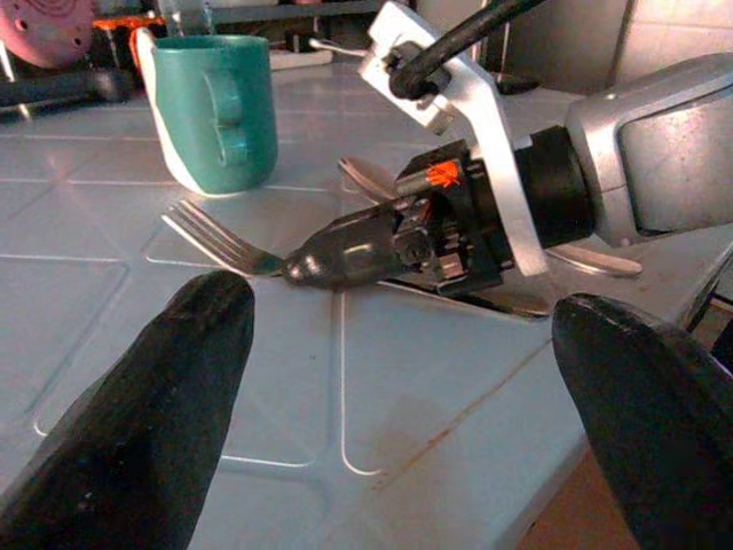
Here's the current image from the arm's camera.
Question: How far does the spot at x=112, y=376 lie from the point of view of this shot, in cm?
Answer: 6.4

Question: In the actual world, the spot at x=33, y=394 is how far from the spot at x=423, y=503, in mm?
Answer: 145

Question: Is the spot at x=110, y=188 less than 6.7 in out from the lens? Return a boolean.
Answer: False

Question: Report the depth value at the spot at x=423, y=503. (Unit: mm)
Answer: 136

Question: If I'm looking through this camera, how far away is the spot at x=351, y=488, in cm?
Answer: 14.0

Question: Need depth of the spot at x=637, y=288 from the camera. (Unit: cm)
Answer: 22.9

